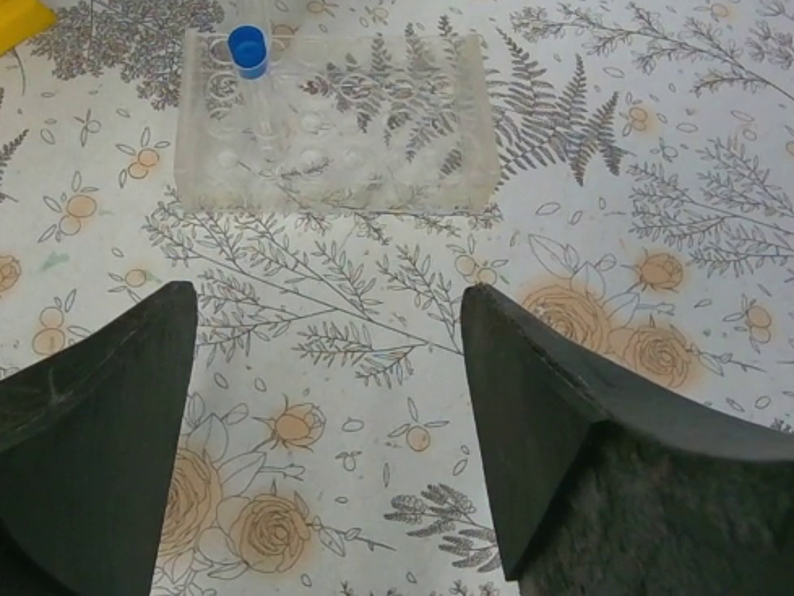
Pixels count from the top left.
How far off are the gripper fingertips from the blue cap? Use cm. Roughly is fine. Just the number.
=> 12
